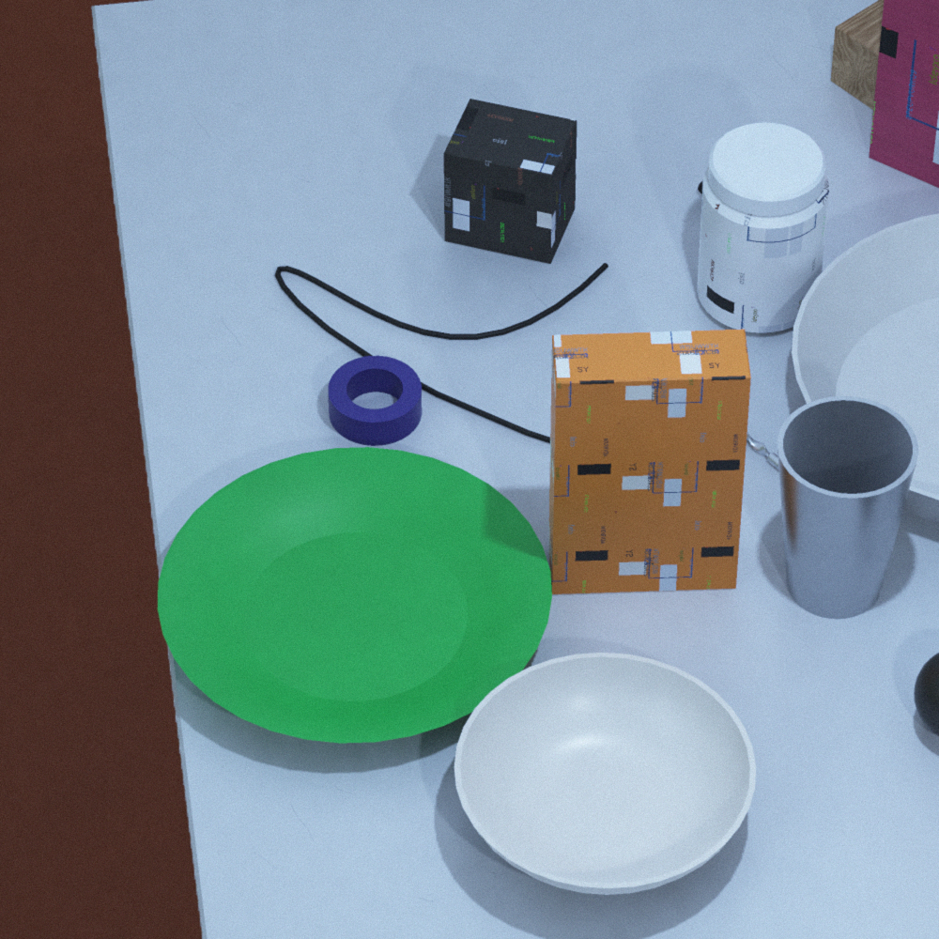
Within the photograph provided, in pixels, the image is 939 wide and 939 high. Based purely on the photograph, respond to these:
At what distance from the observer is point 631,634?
205.4 cm

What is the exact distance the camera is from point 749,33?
2.39 metres

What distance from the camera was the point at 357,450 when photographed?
2.11 metres

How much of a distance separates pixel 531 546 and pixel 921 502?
21.4 cm

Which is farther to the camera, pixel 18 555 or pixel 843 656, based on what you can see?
pixel 18 555

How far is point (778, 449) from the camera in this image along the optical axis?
1999mm

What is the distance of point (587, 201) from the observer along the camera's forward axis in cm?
228.9

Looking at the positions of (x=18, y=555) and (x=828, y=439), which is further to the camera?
(x=18, y=555)

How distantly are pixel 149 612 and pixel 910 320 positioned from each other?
3.095ft

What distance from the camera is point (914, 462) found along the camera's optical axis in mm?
1992

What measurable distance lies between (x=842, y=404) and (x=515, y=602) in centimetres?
20.5

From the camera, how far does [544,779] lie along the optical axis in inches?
77.96

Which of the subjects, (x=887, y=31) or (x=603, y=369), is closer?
(x=603, y=369)

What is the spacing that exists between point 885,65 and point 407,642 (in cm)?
48.2

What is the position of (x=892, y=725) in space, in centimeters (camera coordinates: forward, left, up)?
(201.0, -22.2, -13.5)

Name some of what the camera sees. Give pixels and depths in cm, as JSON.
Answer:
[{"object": "box", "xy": [647, 460], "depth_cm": 199.8}, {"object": "plate", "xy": [354, 594], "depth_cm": 206.8}]

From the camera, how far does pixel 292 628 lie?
2.05 m

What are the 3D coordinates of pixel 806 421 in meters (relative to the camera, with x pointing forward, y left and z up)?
(2.024, -0.178, 0.026)
